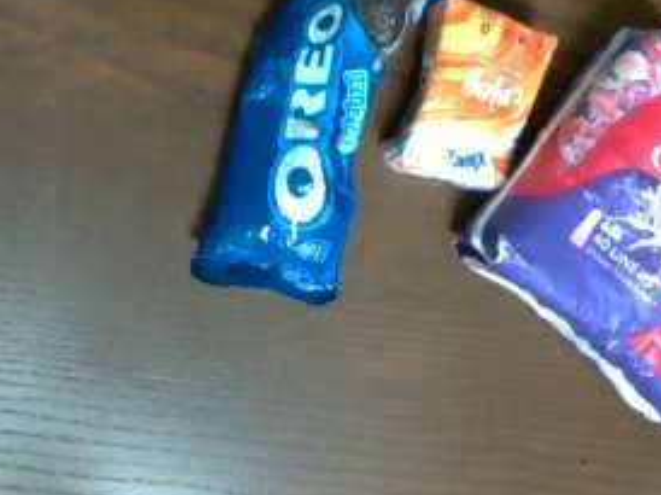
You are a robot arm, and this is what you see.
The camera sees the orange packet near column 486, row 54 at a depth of 0.316 meters.
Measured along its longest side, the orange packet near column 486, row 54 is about 0.071 meters.
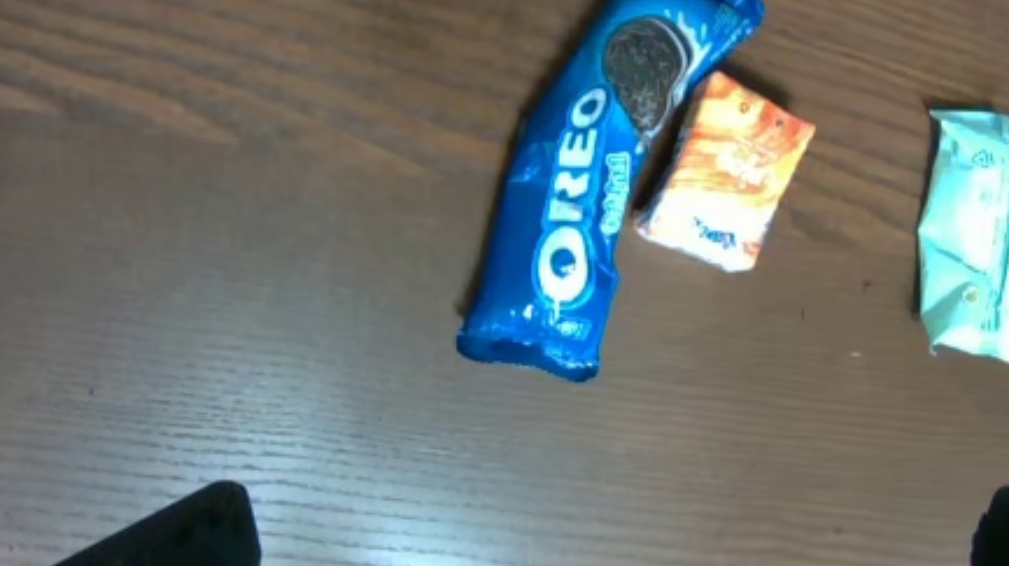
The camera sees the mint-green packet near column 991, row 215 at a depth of 0.359 meters.
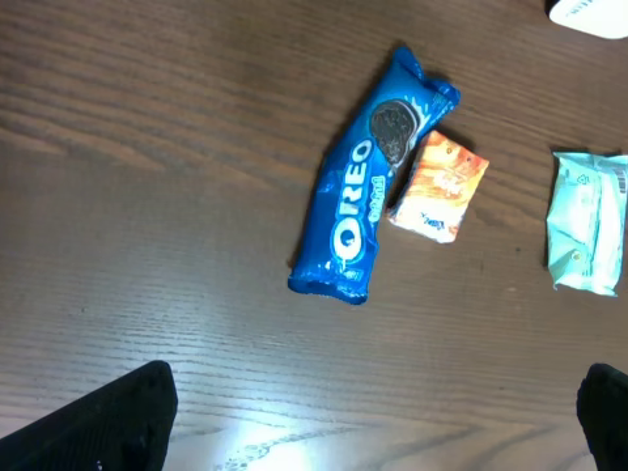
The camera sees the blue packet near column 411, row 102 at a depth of 0.302 meters.
